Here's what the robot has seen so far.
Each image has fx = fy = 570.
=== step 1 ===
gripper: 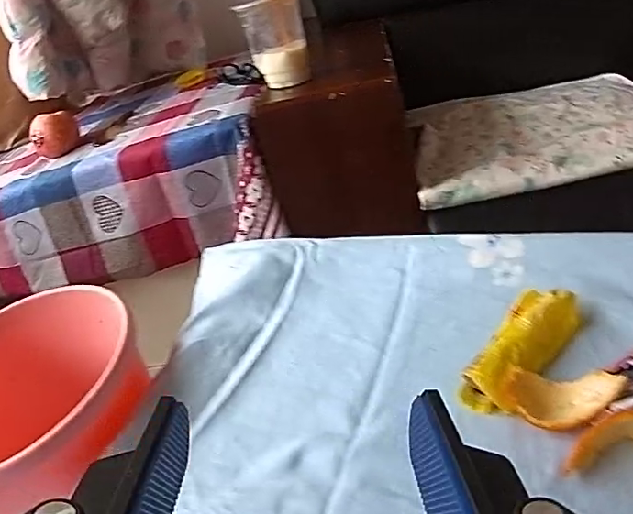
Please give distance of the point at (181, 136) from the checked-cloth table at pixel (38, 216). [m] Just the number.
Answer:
0.264
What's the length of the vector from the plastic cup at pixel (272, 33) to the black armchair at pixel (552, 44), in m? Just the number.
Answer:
0.641
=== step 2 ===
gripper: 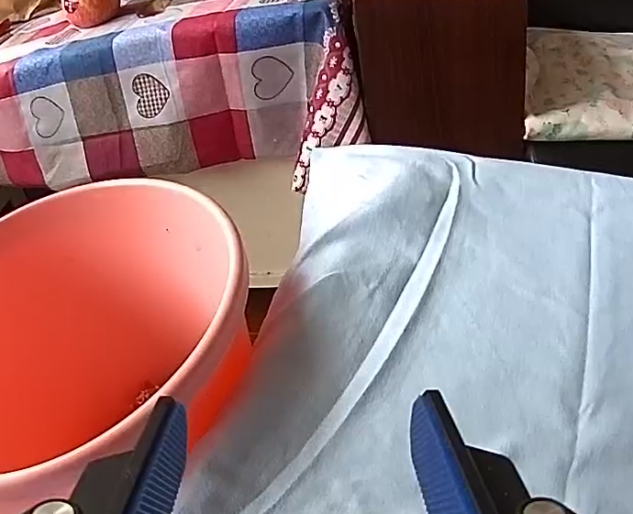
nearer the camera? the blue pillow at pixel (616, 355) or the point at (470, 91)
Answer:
blue pillow at pixel (616, 355)
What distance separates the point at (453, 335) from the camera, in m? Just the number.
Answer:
0.266
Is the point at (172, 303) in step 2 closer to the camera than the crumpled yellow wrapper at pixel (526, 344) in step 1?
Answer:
Nope
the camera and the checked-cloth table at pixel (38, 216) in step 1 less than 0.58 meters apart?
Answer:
Nope
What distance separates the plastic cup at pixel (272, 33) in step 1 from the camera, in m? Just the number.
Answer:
0.688
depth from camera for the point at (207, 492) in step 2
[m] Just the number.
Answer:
0.208
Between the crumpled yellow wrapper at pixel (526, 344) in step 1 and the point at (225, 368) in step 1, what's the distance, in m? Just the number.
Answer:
0.199
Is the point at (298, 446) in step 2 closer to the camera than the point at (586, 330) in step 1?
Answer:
Yep
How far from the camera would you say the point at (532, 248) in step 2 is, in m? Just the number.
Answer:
0.302
